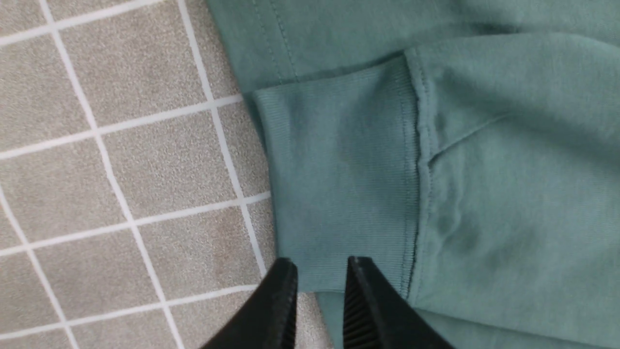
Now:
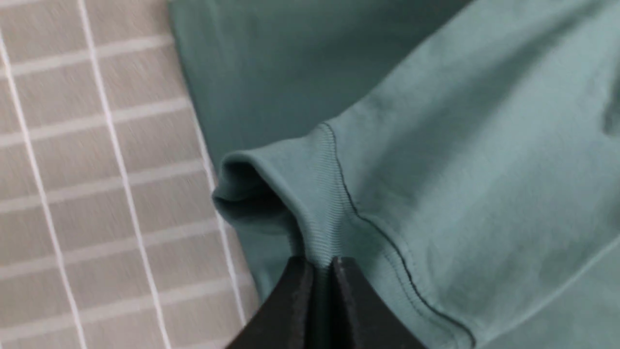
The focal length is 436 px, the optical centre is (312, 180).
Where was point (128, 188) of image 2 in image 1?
out of view
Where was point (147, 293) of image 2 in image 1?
[73, 109]
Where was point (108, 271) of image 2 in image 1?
[10, 74]
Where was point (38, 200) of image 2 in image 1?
out of view
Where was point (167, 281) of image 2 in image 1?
[100, 92]
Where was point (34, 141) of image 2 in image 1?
out of view
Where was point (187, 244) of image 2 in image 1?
[123, 28]
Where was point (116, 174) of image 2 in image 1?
out of view
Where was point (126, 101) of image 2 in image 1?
out of view
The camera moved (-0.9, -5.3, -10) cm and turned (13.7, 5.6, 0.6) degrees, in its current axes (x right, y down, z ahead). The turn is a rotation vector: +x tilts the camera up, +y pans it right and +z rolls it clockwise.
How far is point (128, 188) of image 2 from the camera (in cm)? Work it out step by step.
Same point in image 1: out of view, so can't triangulate
Depth by eye ≈ 25.1 cm
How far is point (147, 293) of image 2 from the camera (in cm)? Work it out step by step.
Same point in image 1: (73, 109)
Lens distortion: small
Without the rotation = (73, 109) rotated by (-13.7, -5.6, -0.6) degrees = (17, 216)
Shift in x = 17 - 147 = -130 px
Pixels from centre = 17 - 312 = -295 px
Depth = (focal length · move right - pixels from centre · move ahead) / shift = (436 · (-0.9) - (-295) · (-10)) / (-130) = (-392.4 - 2950) / (-130) = -3342.4 / (-130) = 25.7 cm
